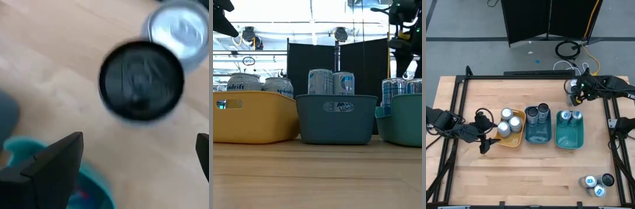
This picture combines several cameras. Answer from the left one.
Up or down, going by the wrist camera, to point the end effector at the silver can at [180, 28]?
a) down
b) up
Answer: b
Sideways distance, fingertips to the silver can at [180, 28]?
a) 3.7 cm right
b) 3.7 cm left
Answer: a
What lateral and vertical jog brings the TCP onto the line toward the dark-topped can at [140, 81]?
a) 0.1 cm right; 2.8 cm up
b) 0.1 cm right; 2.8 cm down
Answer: a
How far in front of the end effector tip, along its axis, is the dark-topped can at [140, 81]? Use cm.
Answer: 2.1 cm
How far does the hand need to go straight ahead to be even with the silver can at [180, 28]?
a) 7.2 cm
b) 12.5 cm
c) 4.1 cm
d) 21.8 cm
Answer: a
